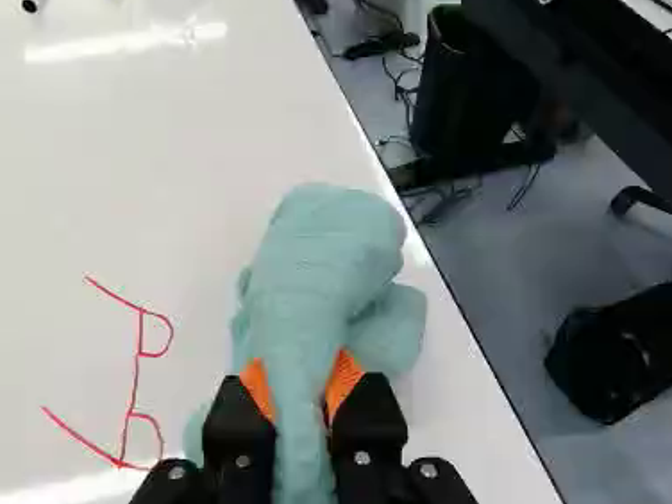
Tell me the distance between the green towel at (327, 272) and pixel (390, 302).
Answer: 0.055 m.
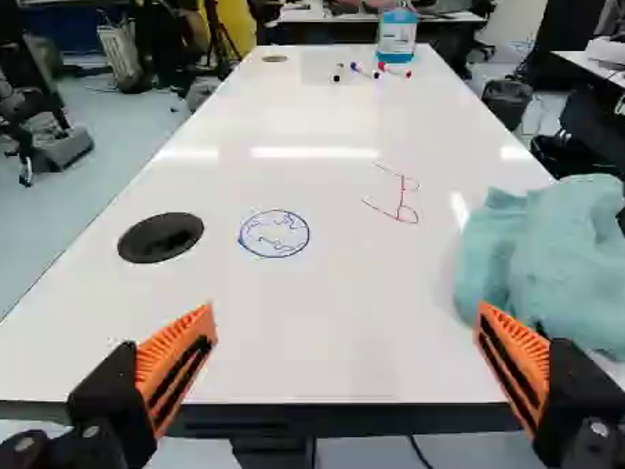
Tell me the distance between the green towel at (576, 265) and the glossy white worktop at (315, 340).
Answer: 0.215 m.
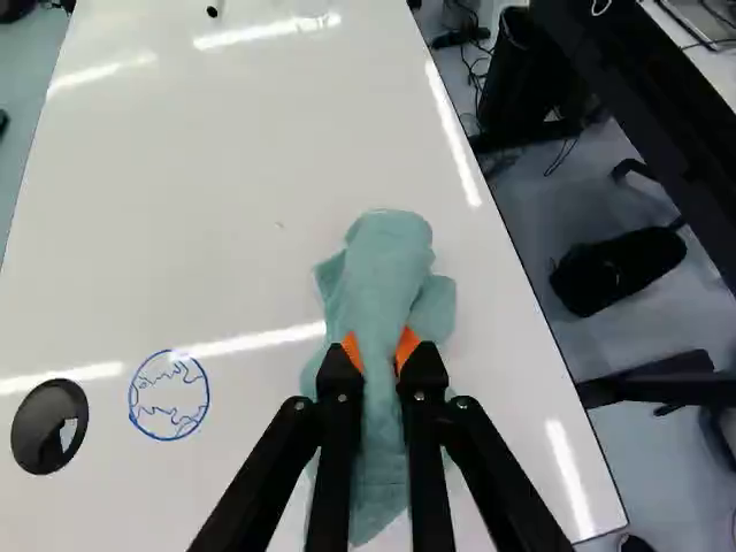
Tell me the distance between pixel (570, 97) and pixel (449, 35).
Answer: 0.792 m.
